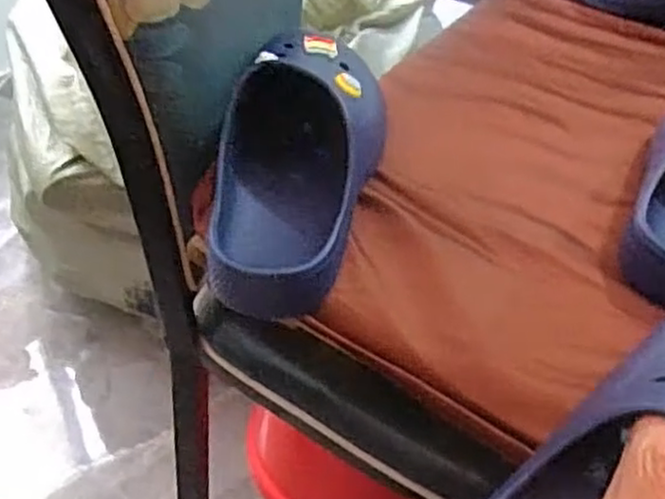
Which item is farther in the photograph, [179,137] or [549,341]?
[179,137]

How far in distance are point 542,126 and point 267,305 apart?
0.328m

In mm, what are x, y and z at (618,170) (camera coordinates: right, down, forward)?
(237, -66, 614)

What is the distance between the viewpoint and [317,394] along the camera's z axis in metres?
0.652

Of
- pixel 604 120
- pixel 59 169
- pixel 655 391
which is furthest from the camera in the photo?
pixel 59 169

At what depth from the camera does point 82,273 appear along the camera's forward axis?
1164 millimetres

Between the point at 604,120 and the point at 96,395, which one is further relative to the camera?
the point at 96,395

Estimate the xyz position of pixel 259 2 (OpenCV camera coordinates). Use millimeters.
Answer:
(-64, -217, 646)

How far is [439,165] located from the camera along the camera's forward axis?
0.617m

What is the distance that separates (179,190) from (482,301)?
10.47 inches

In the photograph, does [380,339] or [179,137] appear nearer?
[380,339]

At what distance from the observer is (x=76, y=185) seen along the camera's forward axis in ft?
3.390

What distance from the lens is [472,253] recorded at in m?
0.534

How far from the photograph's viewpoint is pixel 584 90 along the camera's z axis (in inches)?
28.43

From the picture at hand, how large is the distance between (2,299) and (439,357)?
1.021 m

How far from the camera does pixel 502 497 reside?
14.99 inches

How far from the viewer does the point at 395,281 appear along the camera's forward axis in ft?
1.683

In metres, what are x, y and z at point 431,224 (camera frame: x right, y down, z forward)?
(0.074, -0.019, 0.555)

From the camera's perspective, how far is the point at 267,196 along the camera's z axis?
543mm

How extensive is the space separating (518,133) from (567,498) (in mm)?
360

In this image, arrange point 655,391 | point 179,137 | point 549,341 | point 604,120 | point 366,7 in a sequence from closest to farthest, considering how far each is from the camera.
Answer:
1. point 655,391
2. point 549,341
3. point 179,137
4. point 604,120
5. point 366,7

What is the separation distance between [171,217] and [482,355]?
29.3cm

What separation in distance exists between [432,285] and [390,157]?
146 mm
